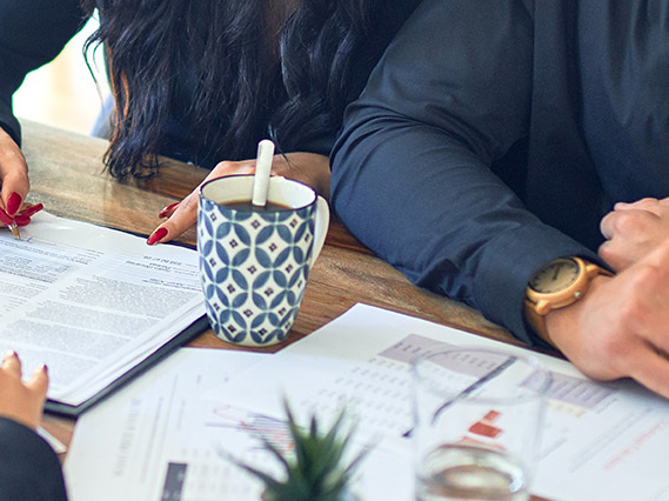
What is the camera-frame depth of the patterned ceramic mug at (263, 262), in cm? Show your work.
Opposite edges: (250, 175), (250, 346)
Real size across the view: about 12.2 cm
Size in the image = 346 - 175 = 171 px
Focal length: about 1640 px
Distance = focal length * real size / size in the image = 1640 * 12.2 / 171 = 117.0 cm
